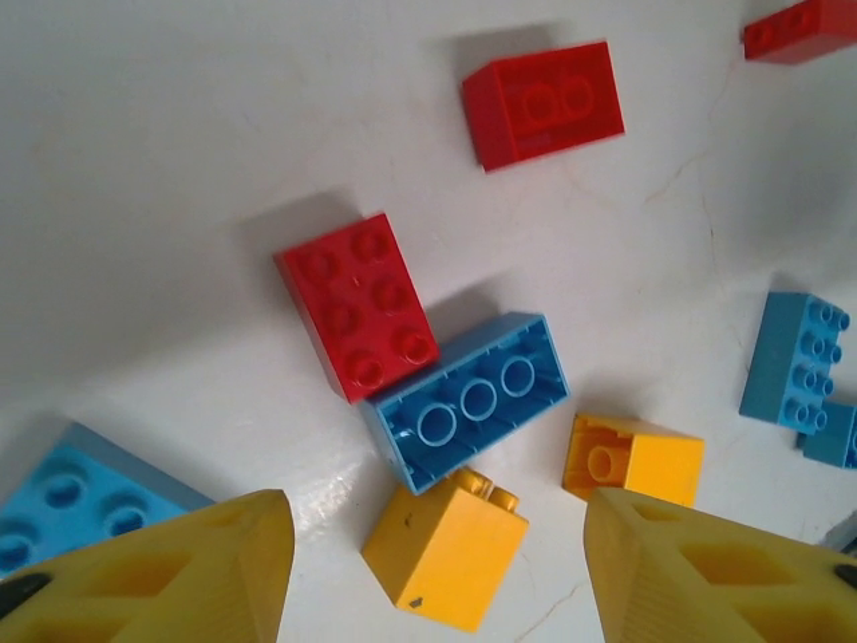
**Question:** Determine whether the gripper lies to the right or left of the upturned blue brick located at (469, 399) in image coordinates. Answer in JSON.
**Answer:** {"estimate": "left"}

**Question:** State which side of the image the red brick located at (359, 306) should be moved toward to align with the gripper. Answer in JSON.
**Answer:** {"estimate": "right"}

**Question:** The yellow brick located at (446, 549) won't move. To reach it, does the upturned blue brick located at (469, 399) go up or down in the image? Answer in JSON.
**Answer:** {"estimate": "down"}

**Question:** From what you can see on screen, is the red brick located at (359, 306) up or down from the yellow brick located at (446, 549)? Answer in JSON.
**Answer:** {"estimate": "up"}

